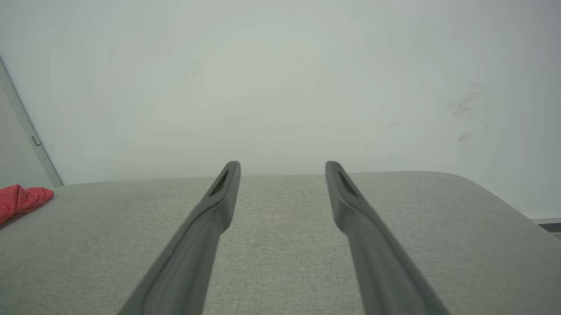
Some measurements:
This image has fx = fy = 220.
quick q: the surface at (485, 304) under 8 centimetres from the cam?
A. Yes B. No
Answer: B.
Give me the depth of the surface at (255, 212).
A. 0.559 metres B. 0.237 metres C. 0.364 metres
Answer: C.
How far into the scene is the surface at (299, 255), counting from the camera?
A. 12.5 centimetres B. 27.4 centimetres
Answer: B.
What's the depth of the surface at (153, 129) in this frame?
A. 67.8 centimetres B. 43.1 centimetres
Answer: A.
